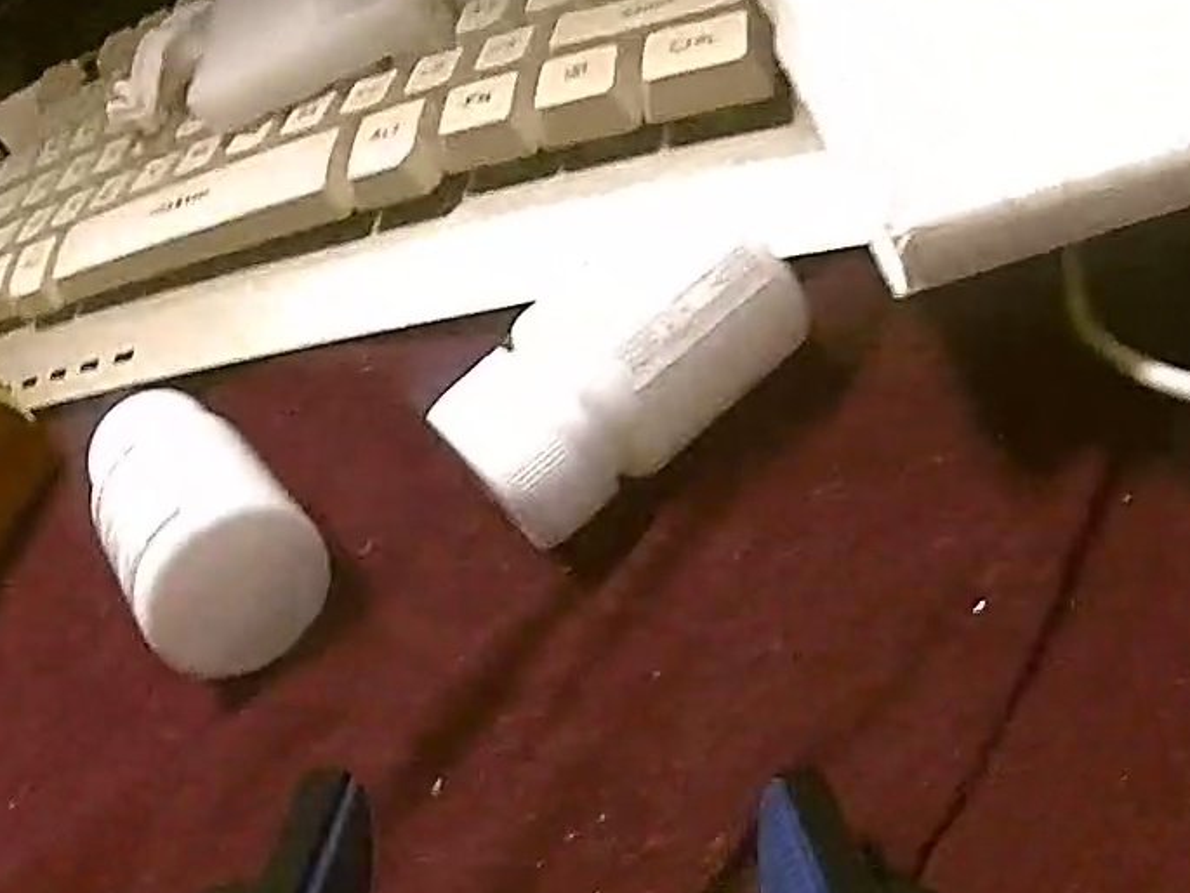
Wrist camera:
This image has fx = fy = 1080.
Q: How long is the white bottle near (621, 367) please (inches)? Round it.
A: Roughly 2 in.
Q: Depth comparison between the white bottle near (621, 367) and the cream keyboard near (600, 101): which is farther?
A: The cream keyboard, I'd say.
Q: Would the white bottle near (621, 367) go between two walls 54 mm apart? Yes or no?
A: Yes.
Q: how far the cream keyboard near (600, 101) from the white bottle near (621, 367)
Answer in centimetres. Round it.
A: About 7 cm, straight-line.
